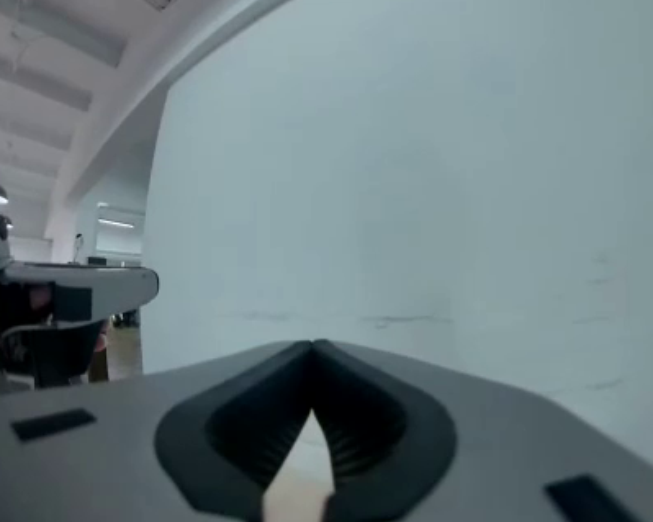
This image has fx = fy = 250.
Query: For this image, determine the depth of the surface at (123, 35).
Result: ~146.1 cm
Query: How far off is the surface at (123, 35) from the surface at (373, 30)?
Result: ~305.2 cm
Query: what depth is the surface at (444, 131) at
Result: ~41.4 cm
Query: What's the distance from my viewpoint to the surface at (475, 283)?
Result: ~39.3 cm
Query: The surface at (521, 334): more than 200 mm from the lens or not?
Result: Yes
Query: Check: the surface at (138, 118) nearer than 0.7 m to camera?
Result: No
